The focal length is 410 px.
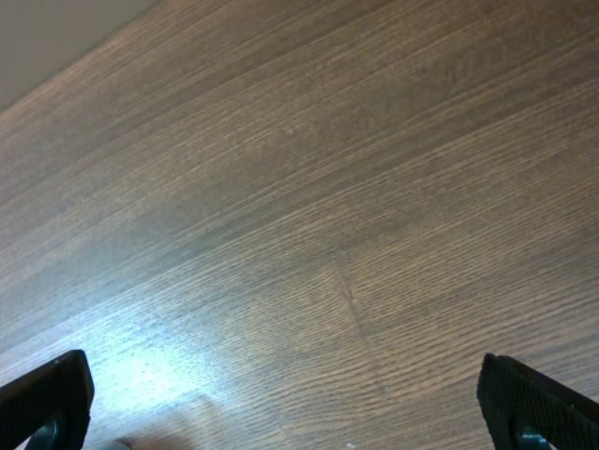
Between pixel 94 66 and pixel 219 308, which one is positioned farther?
pixel 94 66

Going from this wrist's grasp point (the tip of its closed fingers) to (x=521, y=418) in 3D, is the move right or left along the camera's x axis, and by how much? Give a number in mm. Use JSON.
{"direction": "right", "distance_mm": 45}

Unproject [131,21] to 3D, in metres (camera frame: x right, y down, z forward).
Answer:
(-0.158, -0.191, 0.377)

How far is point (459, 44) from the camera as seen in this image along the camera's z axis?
28.8cm

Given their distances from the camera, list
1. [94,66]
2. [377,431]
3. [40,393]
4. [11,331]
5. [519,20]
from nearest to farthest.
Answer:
1. [40,393]
2. [377,431]
3. [519,20]
4. [11,331]
5. [94,66]

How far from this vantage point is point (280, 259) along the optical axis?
0.296 metres

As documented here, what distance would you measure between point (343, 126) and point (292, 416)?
208mm

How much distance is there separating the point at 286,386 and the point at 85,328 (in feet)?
0.588

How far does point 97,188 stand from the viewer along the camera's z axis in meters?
0.355

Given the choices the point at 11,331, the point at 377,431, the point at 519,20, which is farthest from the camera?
the point at 11,331

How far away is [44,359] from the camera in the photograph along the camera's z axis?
340mm

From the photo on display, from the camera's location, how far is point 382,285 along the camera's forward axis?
273 millimetres

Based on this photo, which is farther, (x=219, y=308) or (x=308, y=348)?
(x=219, y=308)

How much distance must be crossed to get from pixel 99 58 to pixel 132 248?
0.192 m

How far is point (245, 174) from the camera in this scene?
1.038 feet

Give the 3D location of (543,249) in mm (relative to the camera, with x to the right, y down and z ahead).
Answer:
(151, 15, 250)

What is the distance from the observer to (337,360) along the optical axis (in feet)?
0.893

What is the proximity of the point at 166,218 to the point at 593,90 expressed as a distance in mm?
316

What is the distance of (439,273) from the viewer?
0.867 ft

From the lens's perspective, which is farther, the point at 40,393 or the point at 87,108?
the point at 87,108

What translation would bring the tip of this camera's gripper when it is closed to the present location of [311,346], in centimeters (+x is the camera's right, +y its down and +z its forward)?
(0.9, 4.9, 18.4)

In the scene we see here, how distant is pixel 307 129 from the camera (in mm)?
308

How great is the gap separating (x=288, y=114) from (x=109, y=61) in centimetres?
19.4

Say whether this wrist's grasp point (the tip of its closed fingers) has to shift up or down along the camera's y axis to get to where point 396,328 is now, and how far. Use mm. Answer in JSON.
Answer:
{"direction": "down", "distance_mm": 33}

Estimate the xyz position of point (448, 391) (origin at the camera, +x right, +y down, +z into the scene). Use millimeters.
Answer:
(92, 103, 250)

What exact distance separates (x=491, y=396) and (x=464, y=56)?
26.0cm

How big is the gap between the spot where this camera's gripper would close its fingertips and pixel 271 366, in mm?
201
